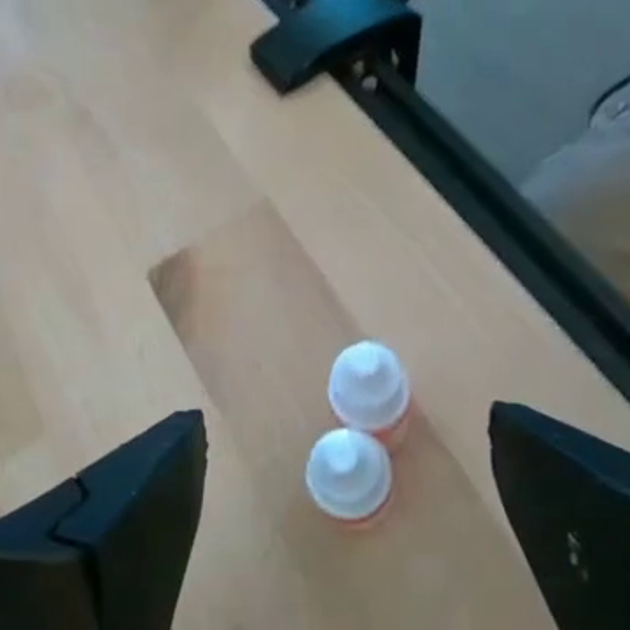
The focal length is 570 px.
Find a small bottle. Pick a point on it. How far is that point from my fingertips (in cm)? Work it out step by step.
Where the fingertips would meet: pixel (344, 420), depth ~ 11.0 cm
Small bottle: pixel (350, 464), depth ~ 10.6 cm
Ahead = object depth - fingertip depth = 10.6 - 11.0 = -0.4 cm
Right of the fingertips ~ 0.1 cm
Down from the fingertips ~ 0.8 cm
Straight-line distance = sqrt(ahead**2 + right**2 + down**2) = sqrt((-0.4)**2 + 0.1**2 + 0.8**2) = 0.9 cm
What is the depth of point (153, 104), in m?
0.217
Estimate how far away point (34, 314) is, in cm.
18.5
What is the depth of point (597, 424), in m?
0.142
